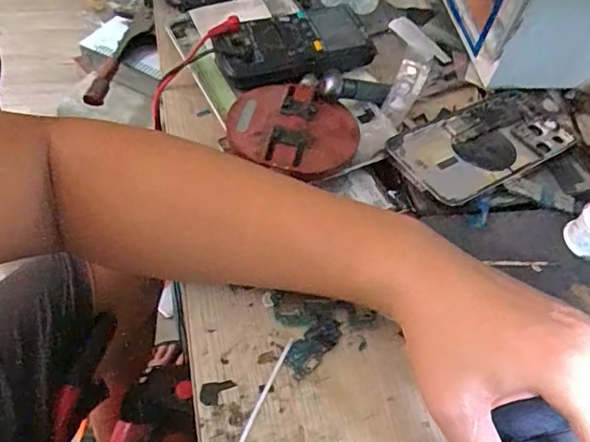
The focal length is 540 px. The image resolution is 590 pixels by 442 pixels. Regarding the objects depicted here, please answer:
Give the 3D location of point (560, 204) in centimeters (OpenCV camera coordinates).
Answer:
(19.7, -1.2, 39.7)

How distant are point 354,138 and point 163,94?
0.536 ft

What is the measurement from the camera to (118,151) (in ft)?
1.077

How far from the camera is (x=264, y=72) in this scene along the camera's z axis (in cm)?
43.3

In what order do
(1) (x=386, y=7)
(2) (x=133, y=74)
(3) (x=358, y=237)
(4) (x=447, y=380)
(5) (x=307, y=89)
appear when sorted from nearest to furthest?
(4) (x=447, y=380) < (3) (x=358, y=237) < (5) (x=307, y=89) < (1) (x=386, y=7) < (2) (x=133, y=74)

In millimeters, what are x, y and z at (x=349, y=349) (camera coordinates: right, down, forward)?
(35, 82, 340)

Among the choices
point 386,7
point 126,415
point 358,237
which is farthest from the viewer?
point 126,415

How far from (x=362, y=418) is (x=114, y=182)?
200 mm

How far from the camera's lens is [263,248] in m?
0.307

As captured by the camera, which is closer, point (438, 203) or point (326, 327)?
point (326, 327)

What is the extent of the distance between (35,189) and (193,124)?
0.537 ft

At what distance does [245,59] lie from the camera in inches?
16.79

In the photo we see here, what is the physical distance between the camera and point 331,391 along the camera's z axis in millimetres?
323

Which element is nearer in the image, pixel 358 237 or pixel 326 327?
pixel 358 237

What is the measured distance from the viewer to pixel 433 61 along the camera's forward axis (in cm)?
49.0

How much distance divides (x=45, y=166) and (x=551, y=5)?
0.375m

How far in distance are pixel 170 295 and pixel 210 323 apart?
83.3 centimetres

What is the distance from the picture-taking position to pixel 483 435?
26.6 centimetres

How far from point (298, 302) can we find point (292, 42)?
0.706 ft

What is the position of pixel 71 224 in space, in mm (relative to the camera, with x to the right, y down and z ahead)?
(-125, 2, 308)

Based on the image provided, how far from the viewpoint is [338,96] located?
0.417 metres

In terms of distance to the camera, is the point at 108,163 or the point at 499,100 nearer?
the point at 108,163

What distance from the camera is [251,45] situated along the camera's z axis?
0.429m
